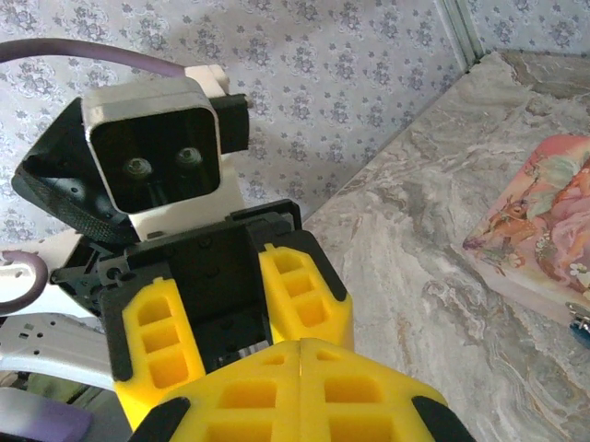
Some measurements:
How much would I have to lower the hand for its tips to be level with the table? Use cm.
35.9 cm

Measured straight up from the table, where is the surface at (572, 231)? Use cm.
8.5 cm

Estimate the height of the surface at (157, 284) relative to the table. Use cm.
37.3 cm

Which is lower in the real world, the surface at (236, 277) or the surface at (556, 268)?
the surface at (556, 268)

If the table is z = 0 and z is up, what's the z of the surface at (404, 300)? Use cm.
0.0 cm

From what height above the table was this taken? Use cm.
43.3 cm

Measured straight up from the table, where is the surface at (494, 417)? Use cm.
0.0 cm

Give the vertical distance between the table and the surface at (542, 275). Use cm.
8.5 cm

